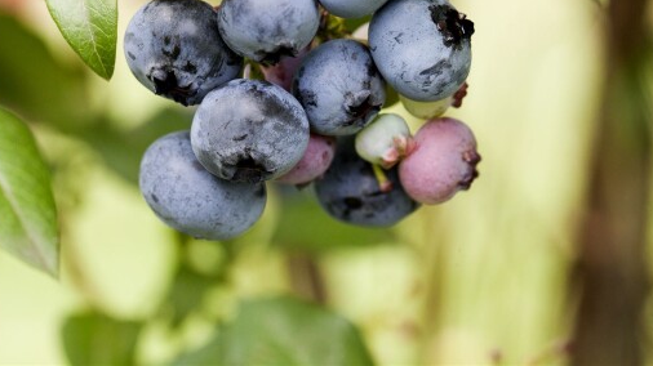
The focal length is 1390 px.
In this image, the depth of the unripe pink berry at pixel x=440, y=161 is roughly 186 millimeters.
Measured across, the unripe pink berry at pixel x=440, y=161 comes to 12 millimeters.
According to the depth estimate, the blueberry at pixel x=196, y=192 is 181 millimeters from the camera.
